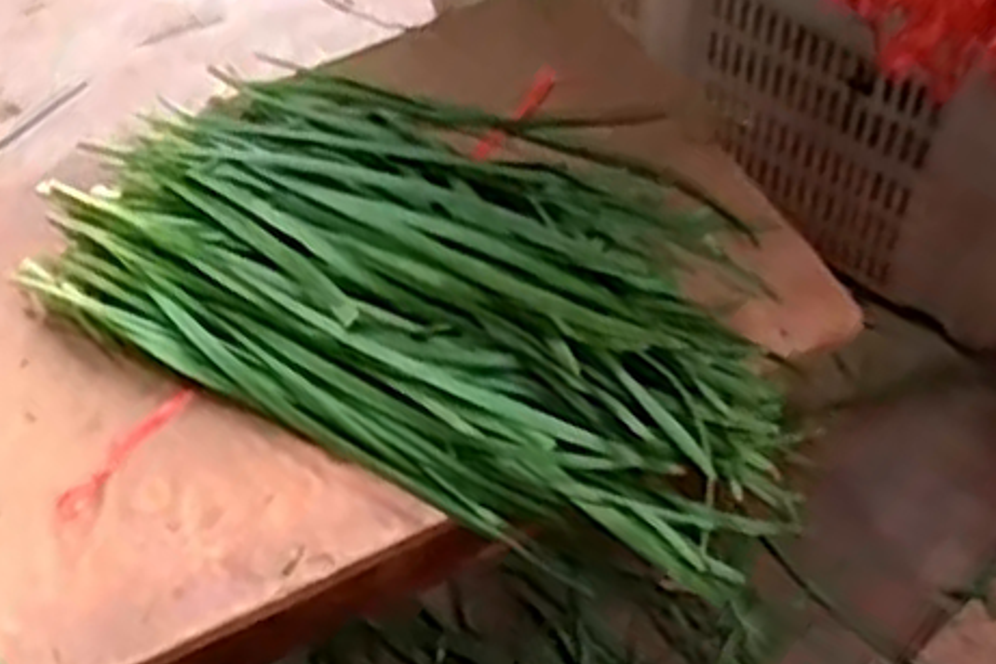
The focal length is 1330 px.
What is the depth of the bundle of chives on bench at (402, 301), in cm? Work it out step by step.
Opposite edges: (58, 184), (765, 543)
Physical span ≈ 40.2 cm
Span in the image = sqrt((765 - 58)^2 + (543 - 184)^2) = 793 px
Depth = focal length * physical span / span in the image = 1330 * 40.2 / 793 = 67.4 cm
